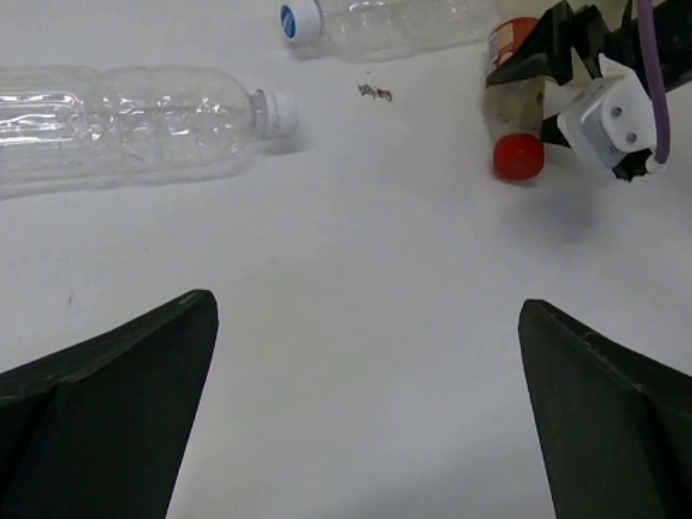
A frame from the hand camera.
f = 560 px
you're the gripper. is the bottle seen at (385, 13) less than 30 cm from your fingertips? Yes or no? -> No
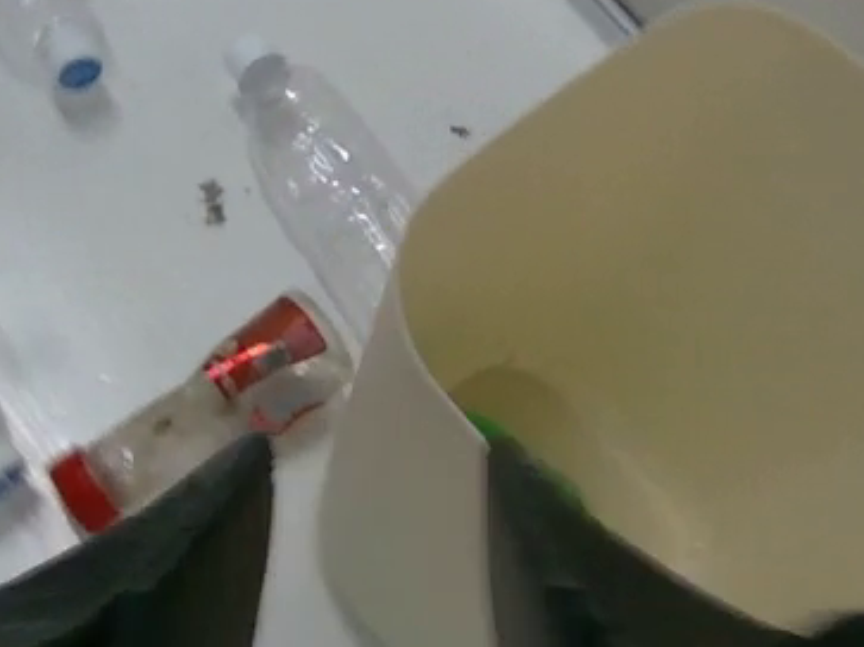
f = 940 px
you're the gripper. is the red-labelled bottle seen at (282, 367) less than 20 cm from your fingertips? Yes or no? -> No
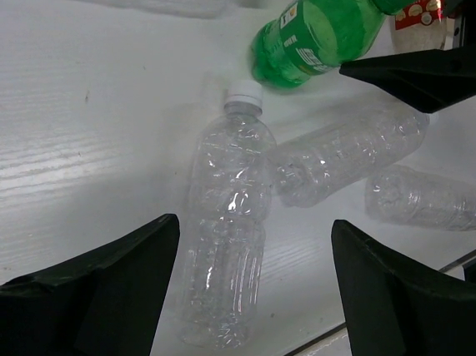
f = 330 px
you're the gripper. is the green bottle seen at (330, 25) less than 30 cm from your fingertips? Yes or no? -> Yes
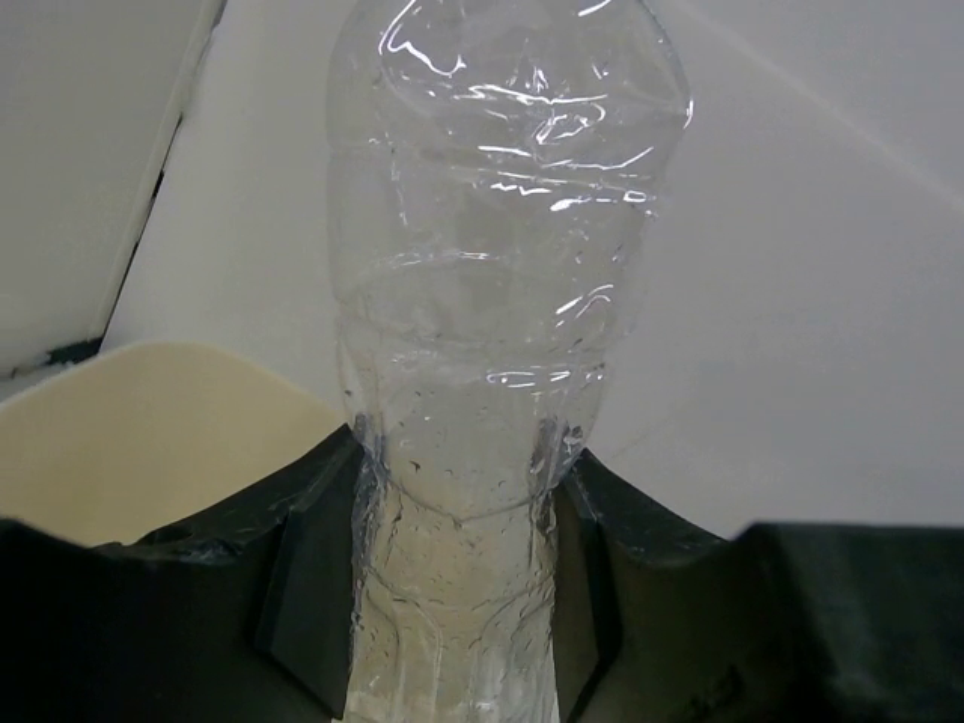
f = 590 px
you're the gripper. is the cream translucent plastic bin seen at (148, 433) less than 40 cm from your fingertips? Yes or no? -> Yes
